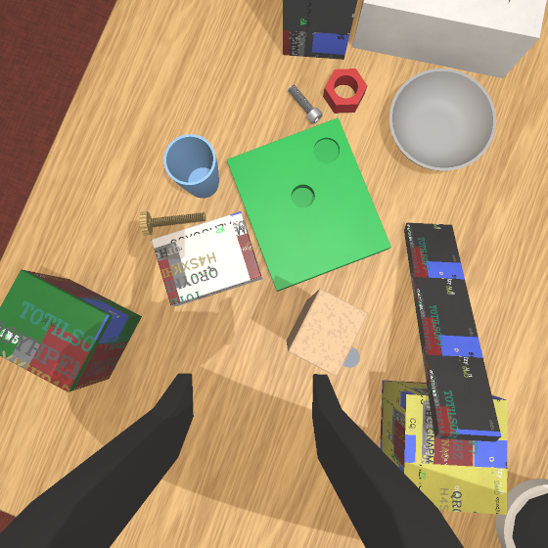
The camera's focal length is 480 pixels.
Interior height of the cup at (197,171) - 70 millimetres
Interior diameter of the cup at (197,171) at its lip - 43 millimetres
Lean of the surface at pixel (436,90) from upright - 45°
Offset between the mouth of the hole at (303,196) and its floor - 12 millimetres
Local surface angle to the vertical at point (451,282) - 58°
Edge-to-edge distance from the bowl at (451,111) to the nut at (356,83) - 31 millimetres
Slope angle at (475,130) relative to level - 45°
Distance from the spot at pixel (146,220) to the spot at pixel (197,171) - 76 millimetres
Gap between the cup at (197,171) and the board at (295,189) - 13 millimetres
